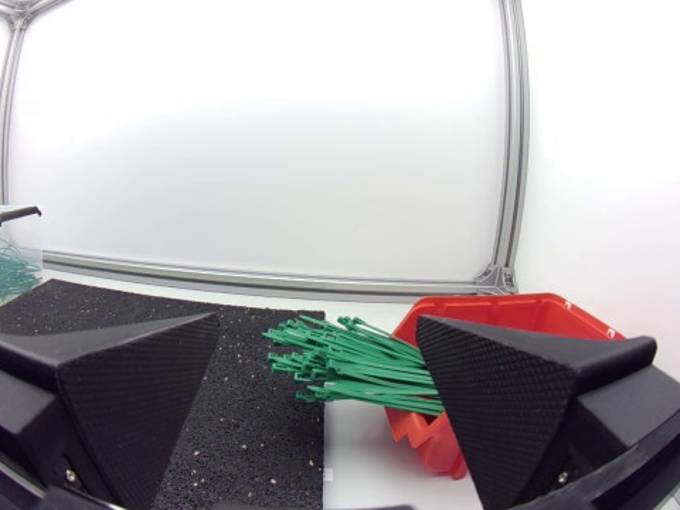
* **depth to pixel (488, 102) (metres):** 0.56
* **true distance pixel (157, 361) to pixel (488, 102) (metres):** 0.70
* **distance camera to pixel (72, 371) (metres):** 0.04
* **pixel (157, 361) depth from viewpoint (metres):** 0.06
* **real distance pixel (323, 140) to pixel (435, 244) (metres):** 0.30
